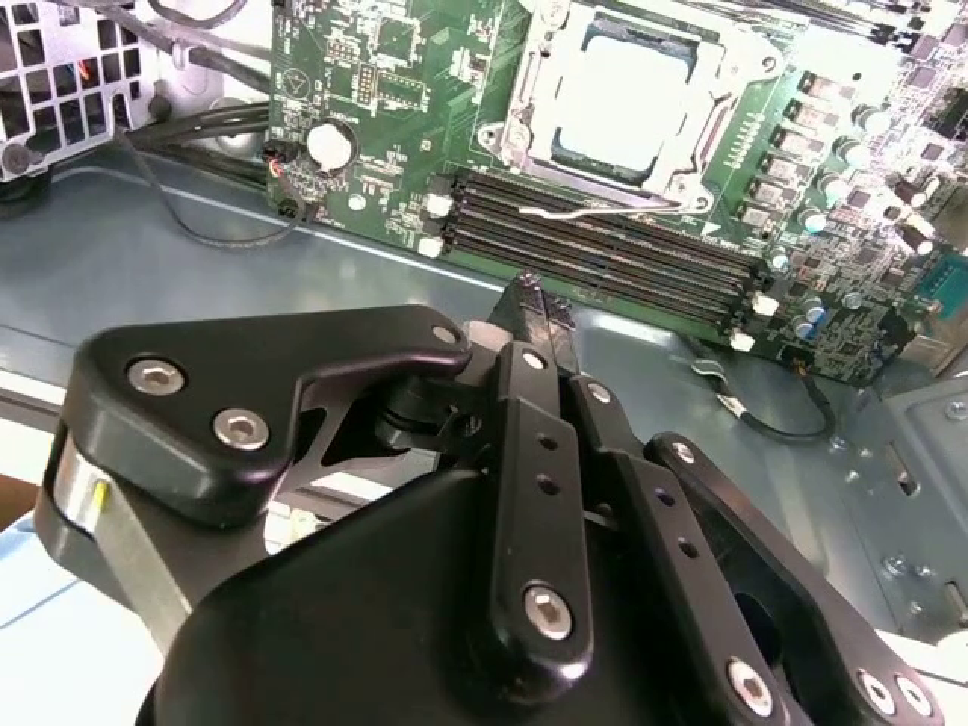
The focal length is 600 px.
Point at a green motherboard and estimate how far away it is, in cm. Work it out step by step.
Pixel: (714, 170)
Opposite edges: (269, 184), (951, 193)
Apparent size = √((951 - 269)² + (193 - 184)²) = 682 px
True size ≈ 29.0 cm
Distance = focal length × true size / apparent size = 600 × 29.0 / 682 = 25.5 cm
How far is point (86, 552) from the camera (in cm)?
7.7
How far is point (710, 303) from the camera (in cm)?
27.6
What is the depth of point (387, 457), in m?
0.11
